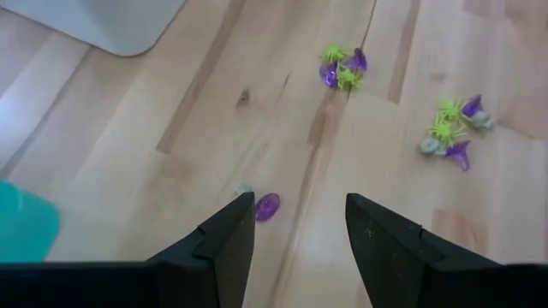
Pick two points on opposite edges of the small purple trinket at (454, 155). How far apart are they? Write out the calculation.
Physical span ≈ 1.8 cm
Endpoints: (445, 155), (467, 155)
Span in pixels = 467 - 445 = 22 px
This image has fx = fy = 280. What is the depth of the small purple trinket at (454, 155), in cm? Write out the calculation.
Depth = focal length · physical span / span in pixels = 280 · 1.8 / 22 = 22.9 cm
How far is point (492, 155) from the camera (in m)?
0.231
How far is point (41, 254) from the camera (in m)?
0.180
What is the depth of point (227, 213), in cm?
8.4
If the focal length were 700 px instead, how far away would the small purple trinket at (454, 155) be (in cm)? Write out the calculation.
Depth = focal length · physical span / span in pixels = 700 · 1.8 / 22 = 57.3 cm
